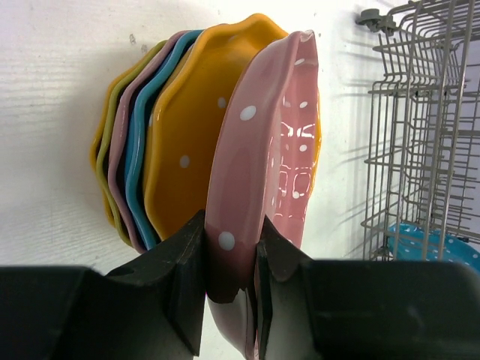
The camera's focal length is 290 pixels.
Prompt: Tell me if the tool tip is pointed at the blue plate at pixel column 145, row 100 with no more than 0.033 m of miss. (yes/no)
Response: no

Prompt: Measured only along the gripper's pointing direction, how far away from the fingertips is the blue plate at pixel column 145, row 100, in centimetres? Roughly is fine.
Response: 5

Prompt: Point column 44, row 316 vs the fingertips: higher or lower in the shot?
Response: lower

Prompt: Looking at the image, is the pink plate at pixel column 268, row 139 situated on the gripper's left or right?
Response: right

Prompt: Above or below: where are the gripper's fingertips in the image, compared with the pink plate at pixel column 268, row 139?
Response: below

